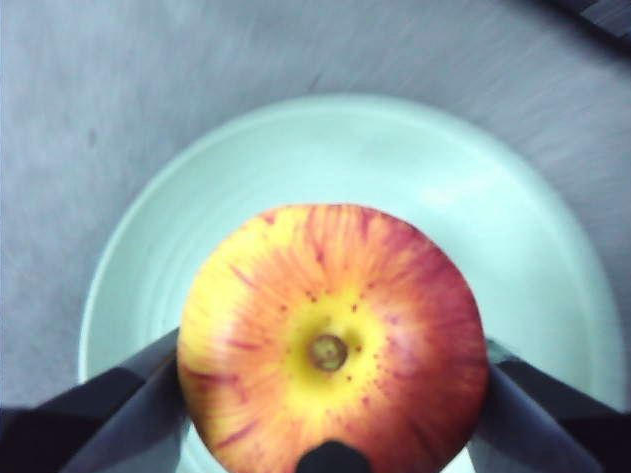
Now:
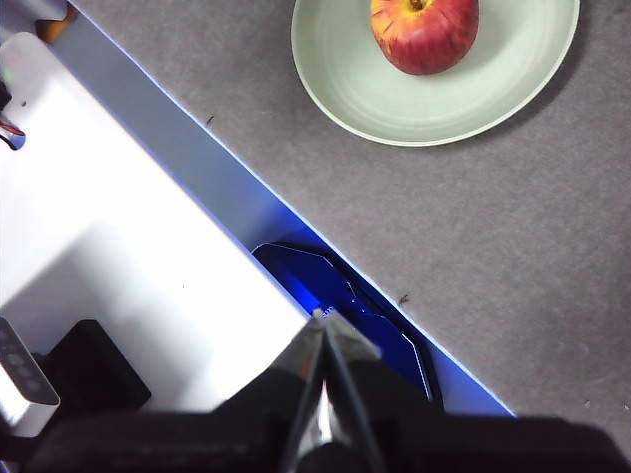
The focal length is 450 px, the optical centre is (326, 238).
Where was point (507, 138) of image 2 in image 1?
out of view
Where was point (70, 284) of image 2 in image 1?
out of view
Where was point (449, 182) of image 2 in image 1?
out of view
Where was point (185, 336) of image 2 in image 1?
out of view
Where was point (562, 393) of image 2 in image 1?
out of view
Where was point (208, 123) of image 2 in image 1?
out of view
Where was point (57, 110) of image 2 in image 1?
out of view
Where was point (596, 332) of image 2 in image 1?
out of view
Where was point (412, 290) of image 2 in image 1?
out of view
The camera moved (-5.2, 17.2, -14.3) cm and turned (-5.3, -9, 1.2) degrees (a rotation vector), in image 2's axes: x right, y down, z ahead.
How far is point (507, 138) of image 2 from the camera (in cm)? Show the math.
In image 1: out of view, so can't triangulate
Depth ≈ 32.5 cm
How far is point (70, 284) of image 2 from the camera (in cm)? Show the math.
In image 1: out of view, so can't triangulate
Depth ≈ 40.0 cm
